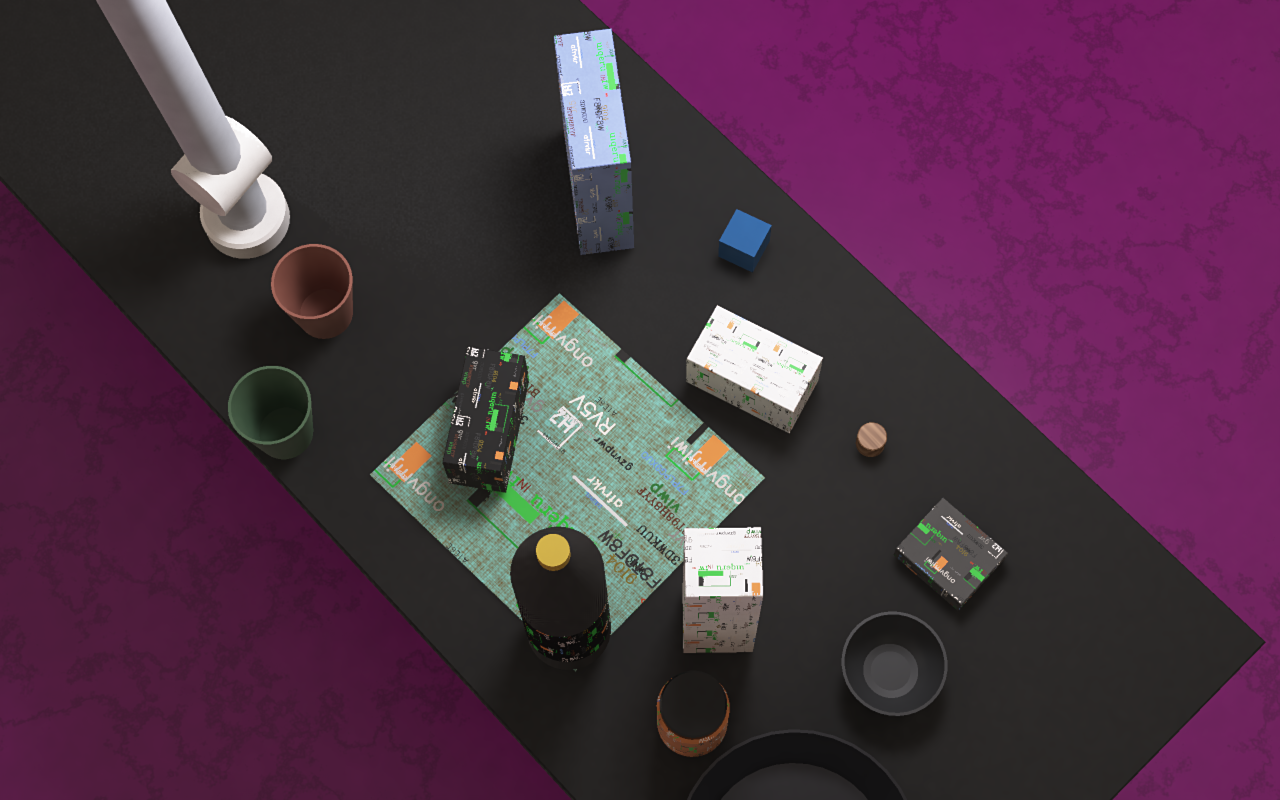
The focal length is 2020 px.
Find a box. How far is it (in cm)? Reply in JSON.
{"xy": [486, 419], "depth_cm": 209.1}
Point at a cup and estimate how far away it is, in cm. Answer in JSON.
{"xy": [315, 289], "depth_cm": 221.8}
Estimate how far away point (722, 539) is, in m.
1.876
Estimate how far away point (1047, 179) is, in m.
2.967
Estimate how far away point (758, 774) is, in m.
2.040
